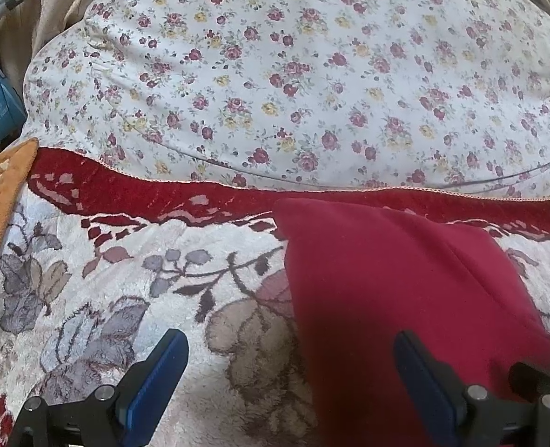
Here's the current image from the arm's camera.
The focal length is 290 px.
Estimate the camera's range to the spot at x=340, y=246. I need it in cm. 19.2cm or so.
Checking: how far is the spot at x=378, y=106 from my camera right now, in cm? The depth is 42.4cm.
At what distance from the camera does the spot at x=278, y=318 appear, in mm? About 222mm.
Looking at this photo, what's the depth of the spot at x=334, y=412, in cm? 11.5cm.
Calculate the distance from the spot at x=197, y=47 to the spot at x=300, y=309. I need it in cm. Somewhere around 50.5cm.
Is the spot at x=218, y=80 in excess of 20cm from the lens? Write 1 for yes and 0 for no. 1
